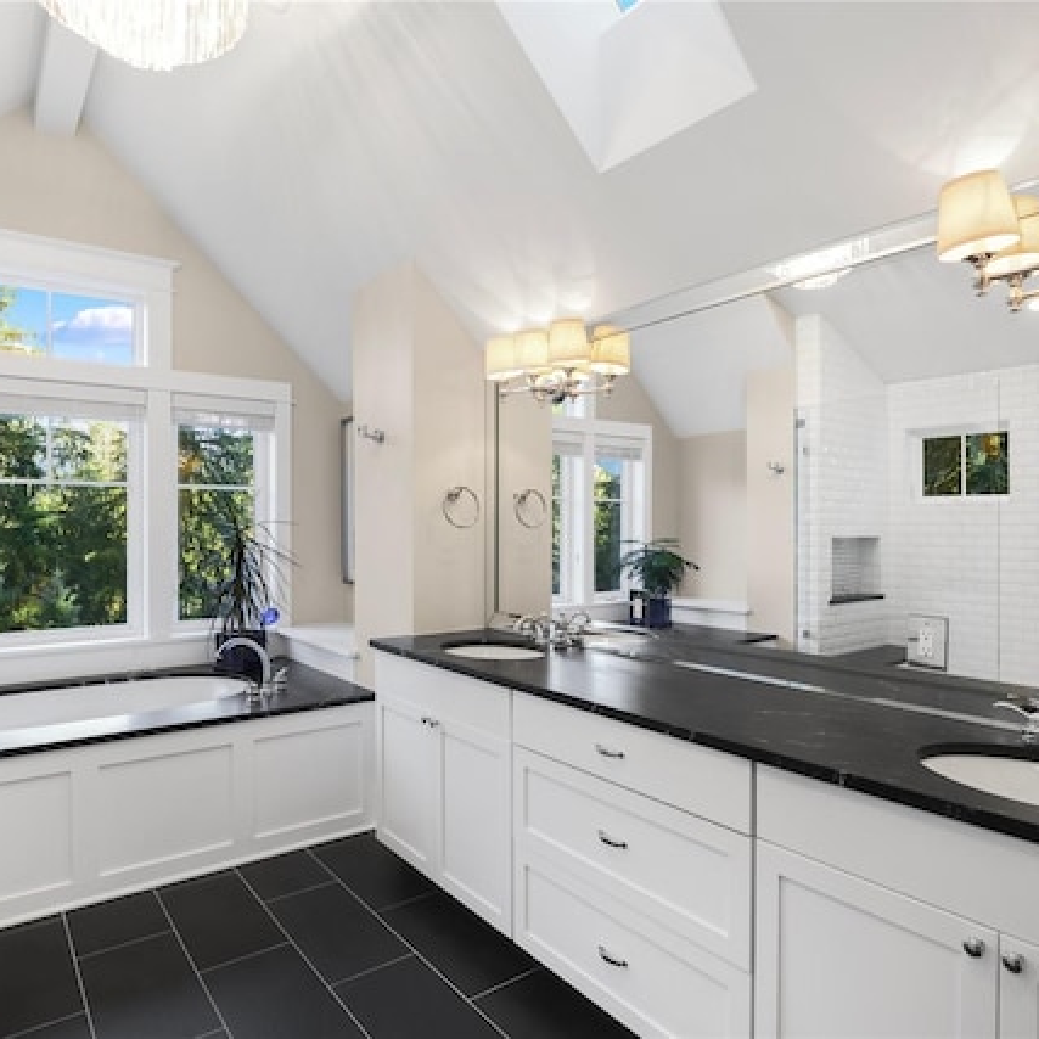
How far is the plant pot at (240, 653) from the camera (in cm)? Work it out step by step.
Endpoints: (215, 659), (270, 659)
Actual size ≈ 28.7 cm
Size in pixels = 270 - 215 = 55 px
Focal length ≈ 730 px
Depth = focal length * actual size / size in pixels = 730 * 28.7 / 55 = 380.9 cm
